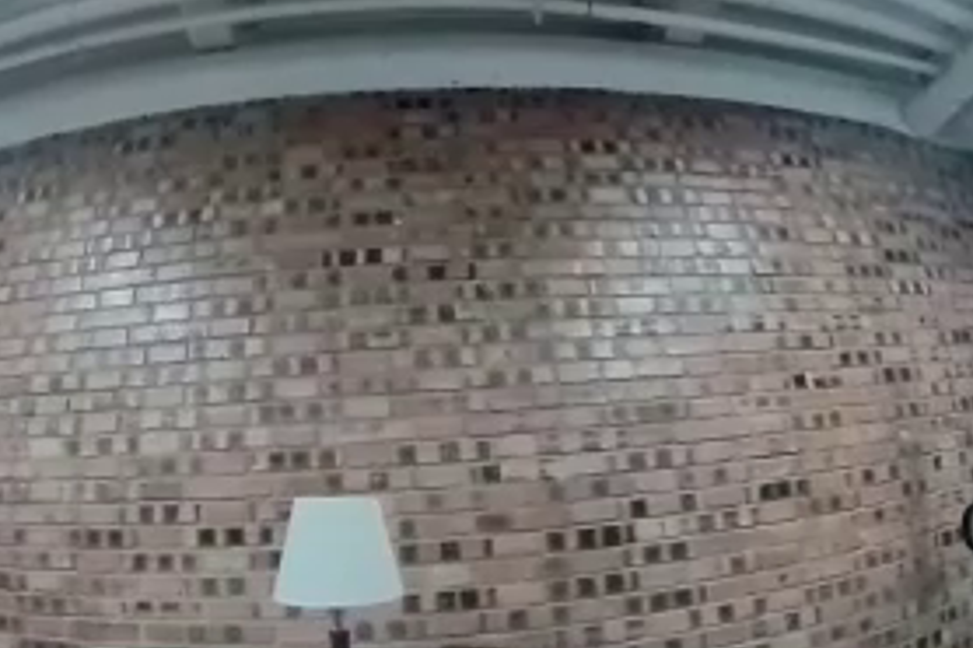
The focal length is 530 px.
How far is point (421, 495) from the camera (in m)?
1.275
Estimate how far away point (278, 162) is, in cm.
148.3
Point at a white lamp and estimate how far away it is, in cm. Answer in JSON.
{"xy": [341, 562], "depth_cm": 78.3}
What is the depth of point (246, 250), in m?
1.405
